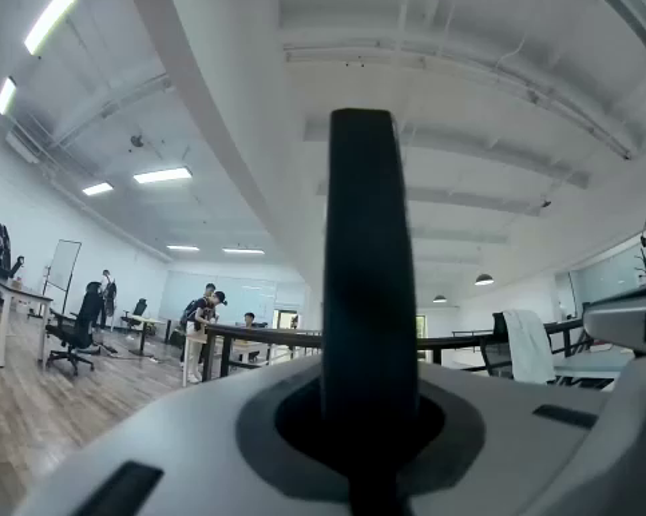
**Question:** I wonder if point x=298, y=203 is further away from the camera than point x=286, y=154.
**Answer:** yes

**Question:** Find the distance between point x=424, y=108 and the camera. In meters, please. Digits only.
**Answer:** 2.01

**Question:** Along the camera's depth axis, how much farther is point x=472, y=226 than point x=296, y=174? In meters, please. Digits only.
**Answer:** 1.53

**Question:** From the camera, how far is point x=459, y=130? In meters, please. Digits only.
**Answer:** 2.15

